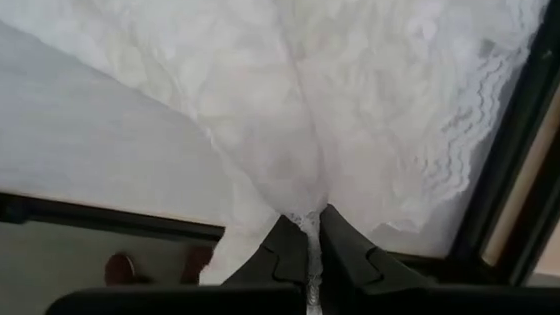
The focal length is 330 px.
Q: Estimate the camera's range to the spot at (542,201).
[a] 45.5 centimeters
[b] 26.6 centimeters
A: [b]
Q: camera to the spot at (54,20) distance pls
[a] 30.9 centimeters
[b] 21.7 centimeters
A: [b]
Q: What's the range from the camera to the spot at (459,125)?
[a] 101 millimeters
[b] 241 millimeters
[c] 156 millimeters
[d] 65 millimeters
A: [b]
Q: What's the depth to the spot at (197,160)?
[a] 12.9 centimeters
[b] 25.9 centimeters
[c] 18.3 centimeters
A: [b]
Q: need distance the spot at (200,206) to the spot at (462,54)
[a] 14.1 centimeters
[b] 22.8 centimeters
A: [b]
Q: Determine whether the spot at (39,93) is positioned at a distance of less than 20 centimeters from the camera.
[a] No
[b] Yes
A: [a]
